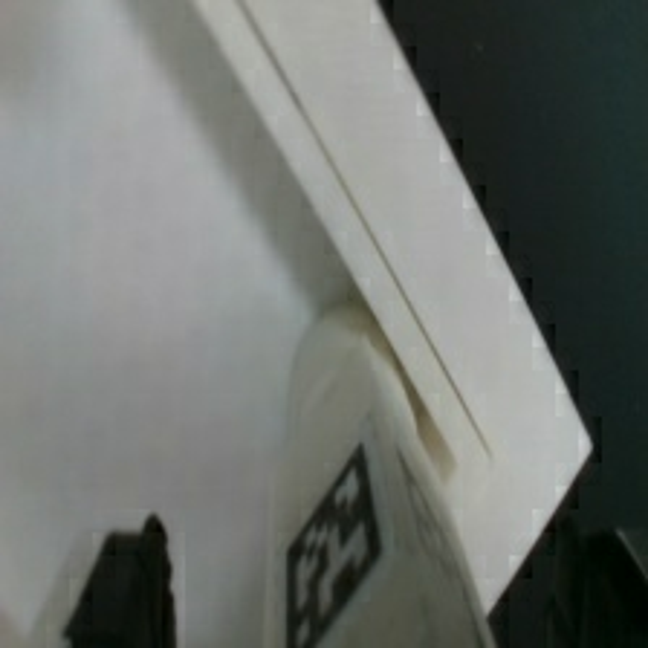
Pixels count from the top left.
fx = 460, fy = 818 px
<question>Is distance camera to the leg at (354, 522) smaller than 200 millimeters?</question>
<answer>Yes</answer>
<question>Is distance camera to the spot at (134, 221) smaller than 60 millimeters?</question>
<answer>No</answer>
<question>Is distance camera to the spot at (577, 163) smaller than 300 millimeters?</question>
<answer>Yes</answer>
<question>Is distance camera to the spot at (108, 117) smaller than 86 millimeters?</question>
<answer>No</answer>
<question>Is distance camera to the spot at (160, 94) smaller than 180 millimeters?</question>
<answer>Yes</answer>
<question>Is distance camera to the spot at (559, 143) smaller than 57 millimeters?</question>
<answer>No</answer>
